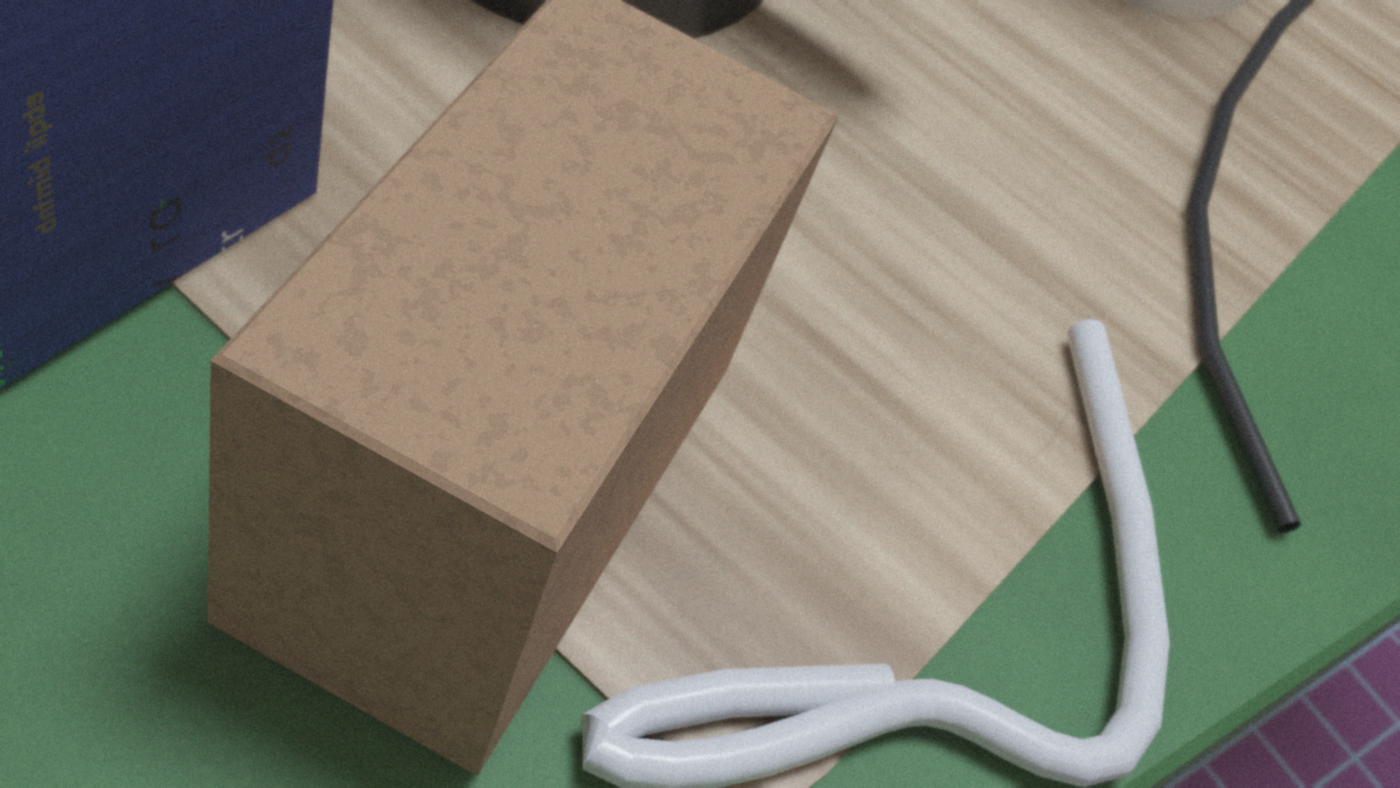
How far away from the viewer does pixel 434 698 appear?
7.31 inches

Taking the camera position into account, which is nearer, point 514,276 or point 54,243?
point 514,276

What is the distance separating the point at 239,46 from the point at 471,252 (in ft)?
0.184

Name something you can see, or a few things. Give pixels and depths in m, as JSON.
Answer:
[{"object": "box", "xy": [496, 367], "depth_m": 0.163}]

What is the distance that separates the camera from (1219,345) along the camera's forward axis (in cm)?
27.1

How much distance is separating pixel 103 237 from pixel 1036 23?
19.2cm

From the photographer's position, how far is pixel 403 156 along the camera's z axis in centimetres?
17.7

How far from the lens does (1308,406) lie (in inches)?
10.81

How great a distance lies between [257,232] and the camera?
0.779ft

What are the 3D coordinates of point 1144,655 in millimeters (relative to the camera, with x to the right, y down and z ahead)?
(64, 37, 225)

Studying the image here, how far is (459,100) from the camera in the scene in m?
0.184

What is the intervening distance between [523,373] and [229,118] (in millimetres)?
75

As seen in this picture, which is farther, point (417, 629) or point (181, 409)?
point (181, 409)

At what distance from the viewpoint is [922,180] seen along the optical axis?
28.2 cm

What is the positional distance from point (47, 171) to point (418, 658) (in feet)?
0.242

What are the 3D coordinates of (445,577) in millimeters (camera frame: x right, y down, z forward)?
(-27, 19, 165)

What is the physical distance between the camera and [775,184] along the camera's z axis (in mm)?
189

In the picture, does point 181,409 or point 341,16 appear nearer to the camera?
point 181,409
